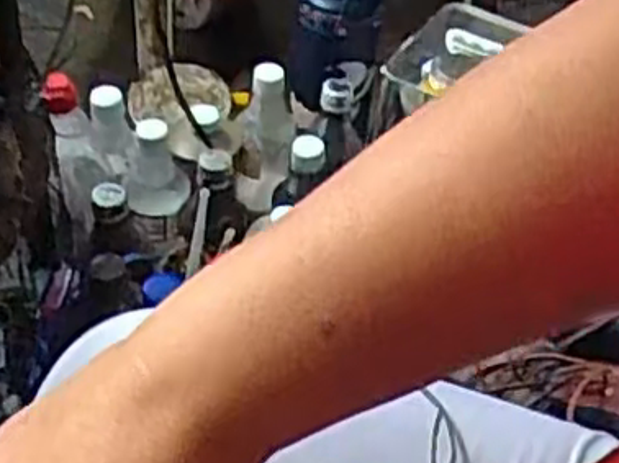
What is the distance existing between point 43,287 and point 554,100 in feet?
2.431

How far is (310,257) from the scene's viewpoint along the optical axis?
27.4 centimetres

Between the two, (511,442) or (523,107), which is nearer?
(523,107)

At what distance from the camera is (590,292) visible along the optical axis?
0.972 feet

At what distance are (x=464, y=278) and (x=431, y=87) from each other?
0.663m

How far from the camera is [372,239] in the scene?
27.4 centimetres

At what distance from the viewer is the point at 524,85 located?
0.281 meters

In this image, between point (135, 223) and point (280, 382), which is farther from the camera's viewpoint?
point (135, 223)

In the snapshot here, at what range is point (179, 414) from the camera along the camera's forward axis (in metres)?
0.264

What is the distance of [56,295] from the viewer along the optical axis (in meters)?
0.912

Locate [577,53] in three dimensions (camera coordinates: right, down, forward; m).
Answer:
(0.075, -0.050, 0.281)

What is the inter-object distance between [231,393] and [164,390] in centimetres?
1.8

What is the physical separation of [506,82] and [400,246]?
58 millimetres

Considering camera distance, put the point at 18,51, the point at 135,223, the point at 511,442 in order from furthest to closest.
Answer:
the point at 135,223, the point at 18,51, the point at 511,442

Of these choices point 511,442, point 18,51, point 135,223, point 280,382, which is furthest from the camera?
point 135,223

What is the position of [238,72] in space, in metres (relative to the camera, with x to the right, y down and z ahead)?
(-0.089, -0.199, 1.263)

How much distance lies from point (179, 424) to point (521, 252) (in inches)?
4.05

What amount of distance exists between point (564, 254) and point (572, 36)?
0.062m

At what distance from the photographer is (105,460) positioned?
10.44 inches

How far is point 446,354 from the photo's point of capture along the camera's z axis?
29.0 cm

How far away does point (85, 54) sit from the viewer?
4.147ft

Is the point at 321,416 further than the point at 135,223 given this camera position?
No

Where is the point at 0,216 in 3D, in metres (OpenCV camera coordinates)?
(-0.206, -0.010, 0.674)
